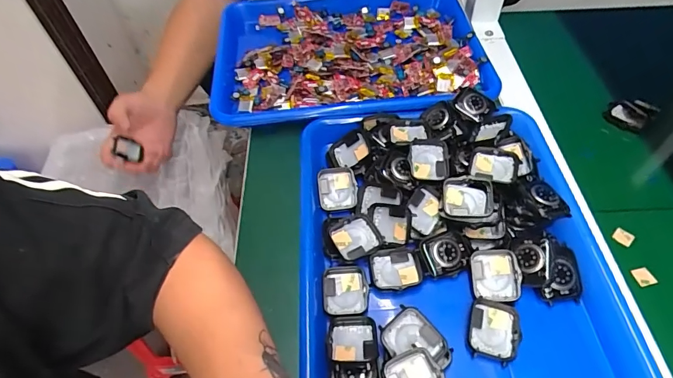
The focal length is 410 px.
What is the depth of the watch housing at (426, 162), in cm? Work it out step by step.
Edge pixels: (408, 159), (449, 159)
Physical span: about 4.0 cm
Span in pixels = 449 - 408 = 41 px
Depth = focal length * physical span / span in pixels = 410 * 4.0 / 41 = 40.0 cm
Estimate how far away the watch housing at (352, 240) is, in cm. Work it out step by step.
Edge pixels: (336, 249), (374, 225)
Physical span: about 4.1 cm
Span in pixels = sqrt((374 - 336)^2 + (249 - 225)^2) = 45 px
Depth = focal length * physical span / span in pixels = 410 * 4.1 / 45 = 37.4 cm
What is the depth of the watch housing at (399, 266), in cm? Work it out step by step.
Edge pixels: (370, 269), (421, 269)
Physical span: about 4.5 cm
Span in pixels = 421 - 370 = 51 px
Depth = focal length * physical span / span in pixels = 410 * 4.5 / 51 = 36.2 cm
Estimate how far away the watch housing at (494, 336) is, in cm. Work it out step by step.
Edge pixels: (503, 303), (503, 365)
Physical span: about 4.9 cm
Span in pixels = 365 - 303 = 62 px
Depth = focal length * physical span / span in pixels = 410 * 4.9 / 62 = 32.4 cm
